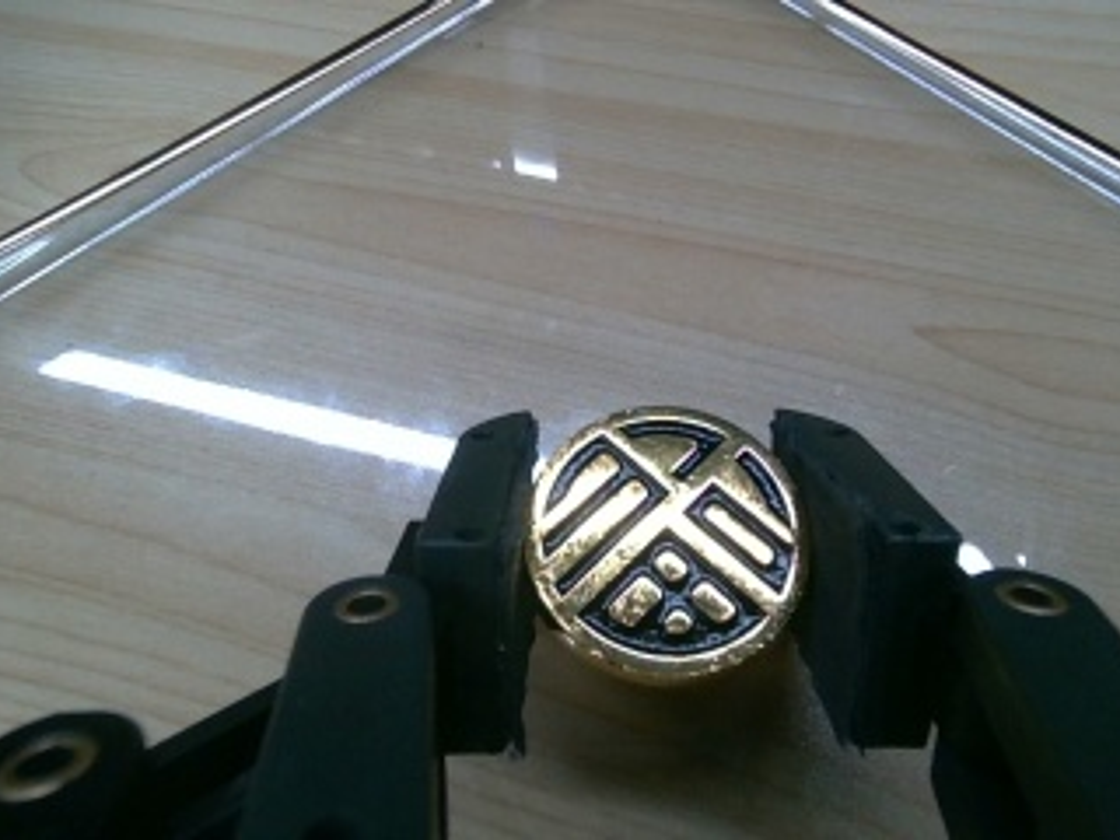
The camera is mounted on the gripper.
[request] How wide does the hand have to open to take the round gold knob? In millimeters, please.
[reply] 29 millimeters.
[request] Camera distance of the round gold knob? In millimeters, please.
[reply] 82 millimeters.
